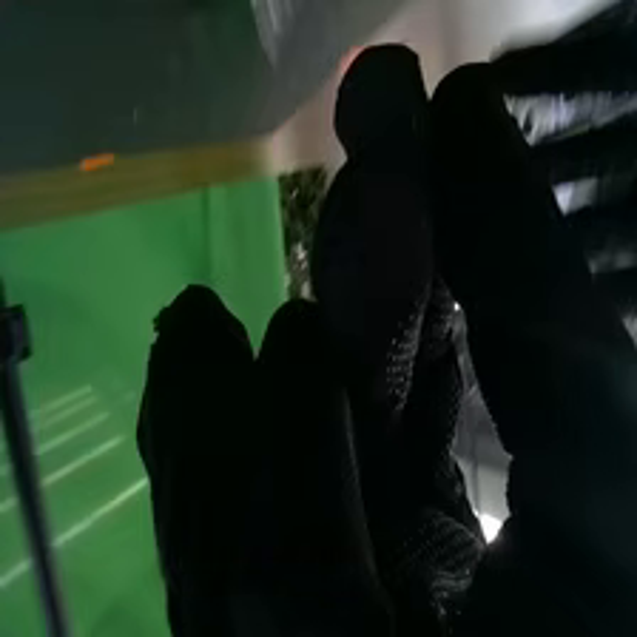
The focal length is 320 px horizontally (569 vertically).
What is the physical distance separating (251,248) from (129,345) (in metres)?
0.519

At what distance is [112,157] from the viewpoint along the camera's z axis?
245 millimetres

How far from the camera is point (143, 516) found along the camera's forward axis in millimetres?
1121

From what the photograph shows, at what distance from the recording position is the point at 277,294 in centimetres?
147.3

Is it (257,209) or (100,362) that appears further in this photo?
(257,209)

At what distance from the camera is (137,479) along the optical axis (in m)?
1.108

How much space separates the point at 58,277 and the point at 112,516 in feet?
1.513

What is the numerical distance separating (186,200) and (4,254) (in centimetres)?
51.6

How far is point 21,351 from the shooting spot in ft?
1.039

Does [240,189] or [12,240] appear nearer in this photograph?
[12,240]

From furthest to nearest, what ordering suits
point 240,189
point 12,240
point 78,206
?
1. point 240,189
2. point 12,240
3. point 78,206

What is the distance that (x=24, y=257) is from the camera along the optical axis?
90.5 cm

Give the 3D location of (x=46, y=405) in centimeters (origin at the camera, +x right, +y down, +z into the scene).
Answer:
(-81.3, 14.8, 94.1)

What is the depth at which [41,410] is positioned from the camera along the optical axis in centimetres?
93.3

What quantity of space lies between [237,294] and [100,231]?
0.494 metres

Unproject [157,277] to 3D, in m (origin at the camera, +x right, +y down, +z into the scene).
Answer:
(-0.589, -0.079, 1.150)

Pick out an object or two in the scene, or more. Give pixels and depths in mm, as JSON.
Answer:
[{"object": "black upright pole", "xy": [29, 470], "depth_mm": 320}]

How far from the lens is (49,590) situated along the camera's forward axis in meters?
0.326
